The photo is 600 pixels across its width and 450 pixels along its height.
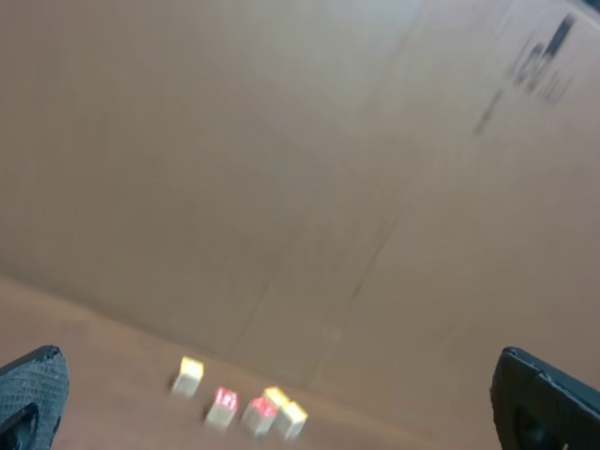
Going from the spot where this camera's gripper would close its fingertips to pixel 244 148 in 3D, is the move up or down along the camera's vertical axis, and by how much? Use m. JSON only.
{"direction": "up", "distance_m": 0.149}

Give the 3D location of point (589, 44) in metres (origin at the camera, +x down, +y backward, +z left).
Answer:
(-0.295, -0.689, -0.471)

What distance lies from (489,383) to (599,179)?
42.2cm

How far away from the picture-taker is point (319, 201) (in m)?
0.65

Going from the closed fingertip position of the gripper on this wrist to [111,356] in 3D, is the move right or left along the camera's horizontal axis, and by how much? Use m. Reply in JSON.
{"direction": "left", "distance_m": 0.240}

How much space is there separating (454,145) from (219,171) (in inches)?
15.05

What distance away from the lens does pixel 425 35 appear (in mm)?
630

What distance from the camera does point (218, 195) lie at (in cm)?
61.3

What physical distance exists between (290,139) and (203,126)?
132 mm

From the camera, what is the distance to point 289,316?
677 mm

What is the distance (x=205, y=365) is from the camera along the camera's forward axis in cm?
61.5

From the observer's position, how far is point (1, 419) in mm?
67

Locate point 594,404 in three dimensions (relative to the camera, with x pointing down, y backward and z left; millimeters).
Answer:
(30, -70, -49)

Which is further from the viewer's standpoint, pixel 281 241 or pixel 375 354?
pixel 375 354

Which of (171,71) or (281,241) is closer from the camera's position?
(171,71)

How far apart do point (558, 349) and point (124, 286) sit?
2.664ft

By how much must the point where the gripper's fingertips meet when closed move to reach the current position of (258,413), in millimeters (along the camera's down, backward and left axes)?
(208, -423, 47)

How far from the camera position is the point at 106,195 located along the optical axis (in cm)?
58.0

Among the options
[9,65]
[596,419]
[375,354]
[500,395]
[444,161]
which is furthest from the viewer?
[375,354]

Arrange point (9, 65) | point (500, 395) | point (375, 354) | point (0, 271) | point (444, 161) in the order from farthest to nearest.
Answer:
point (375, 354) > point (444, 161) > point (0, 271) > point (9, 65) > point (500, 395)

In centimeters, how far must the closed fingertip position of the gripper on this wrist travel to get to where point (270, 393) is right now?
51.6

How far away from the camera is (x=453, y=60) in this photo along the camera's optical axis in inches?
25.49

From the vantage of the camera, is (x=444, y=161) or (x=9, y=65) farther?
(x=444, y=161)

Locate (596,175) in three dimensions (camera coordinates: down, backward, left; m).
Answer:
(-0.087, -0.745, -0.522)

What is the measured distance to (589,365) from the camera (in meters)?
0.84

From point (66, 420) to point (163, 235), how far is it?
0.941 feet

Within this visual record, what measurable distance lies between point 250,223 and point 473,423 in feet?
1.96
